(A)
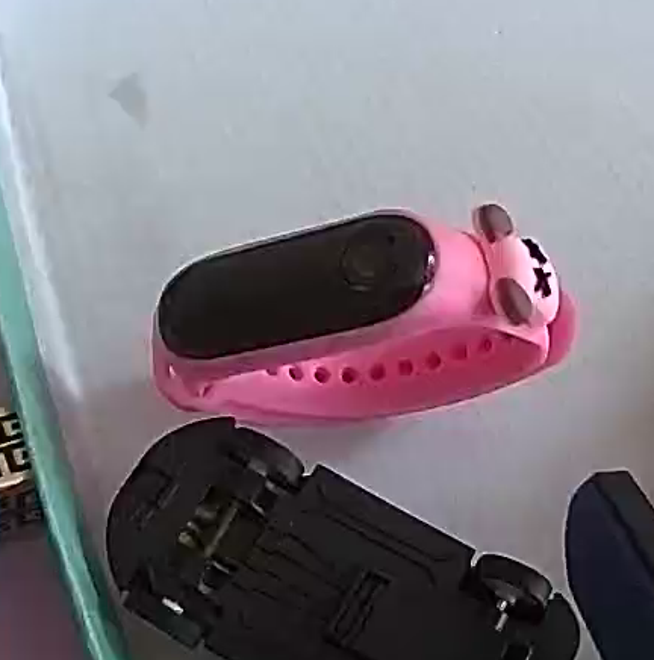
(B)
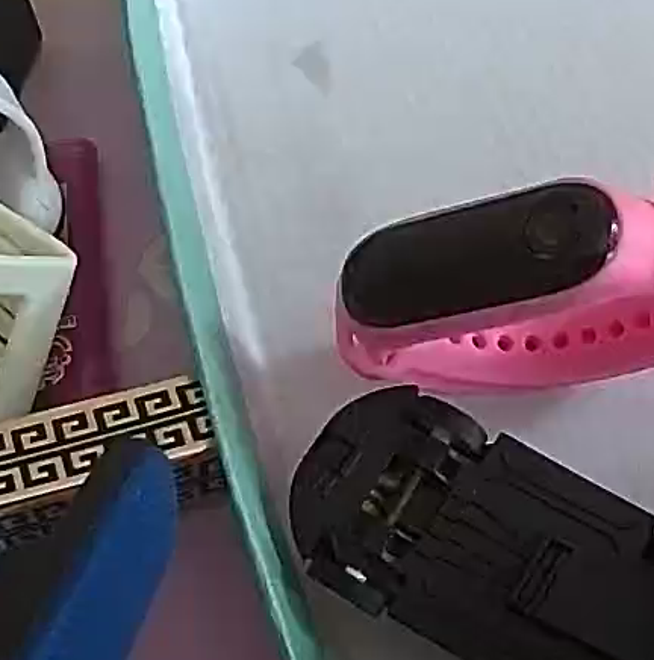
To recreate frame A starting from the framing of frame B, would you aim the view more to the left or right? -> right
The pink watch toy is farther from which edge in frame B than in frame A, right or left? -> left
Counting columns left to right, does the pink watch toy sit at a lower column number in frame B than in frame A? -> no
